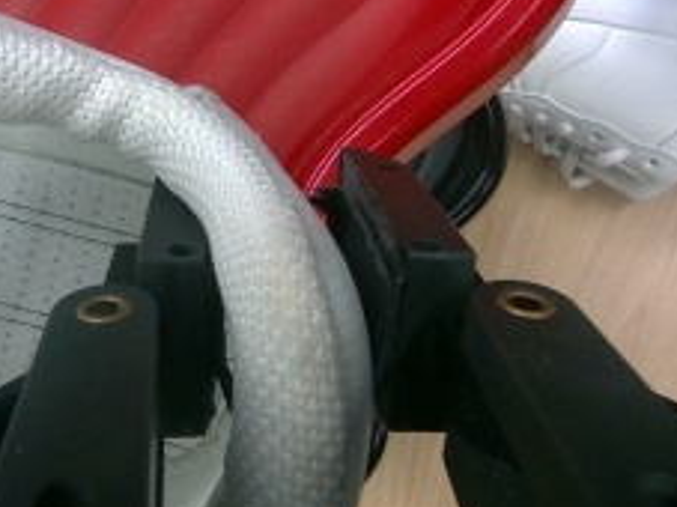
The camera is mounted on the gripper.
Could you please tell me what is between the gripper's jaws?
a padded, textured white edge
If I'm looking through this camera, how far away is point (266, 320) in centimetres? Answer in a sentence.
Point (266, 320) has a depth from the camera of 7.9 cm.
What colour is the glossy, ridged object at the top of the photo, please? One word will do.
Red
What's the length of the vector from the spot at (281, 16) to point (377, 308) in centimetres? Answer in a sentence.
The spot at (281, 16) and point (377, 308) sit about 10.3 cm from each other.
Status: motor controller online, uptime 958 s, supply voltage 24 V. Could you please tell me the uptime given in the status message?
The reported uptime is 958 s.
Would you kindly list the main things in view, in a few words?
black gripper, white padded edge, red ridged object, white lace-up shoe, black round object, wood-look surface
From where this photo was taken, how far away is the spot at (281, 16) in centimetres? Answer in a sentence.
The photo places the spot at (281, 16) at a depth of 16.4 cm.
